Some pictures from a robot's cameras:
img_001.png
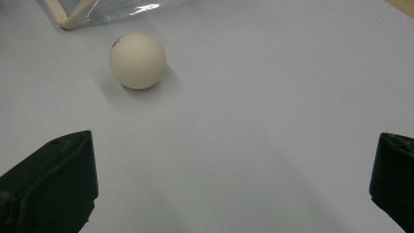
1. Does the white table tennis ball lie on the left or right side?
left
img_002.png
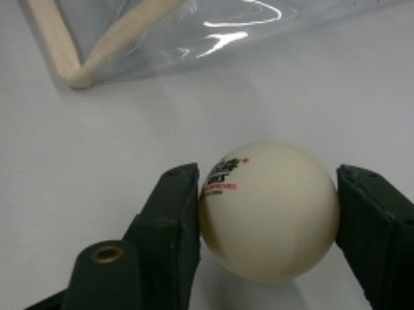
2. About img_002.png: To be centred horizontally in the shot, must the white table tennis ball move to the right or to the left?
left
